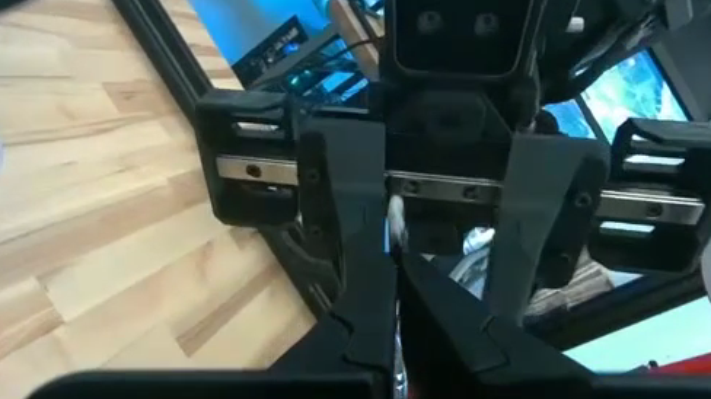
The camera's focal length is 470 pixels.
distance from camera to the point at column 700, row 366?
Depth: 0.471 m.
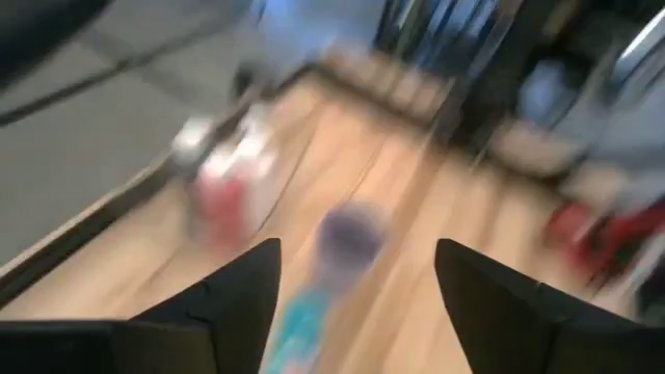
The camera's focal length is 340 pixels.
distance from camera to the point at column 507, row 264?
Depth: 0.556 m.
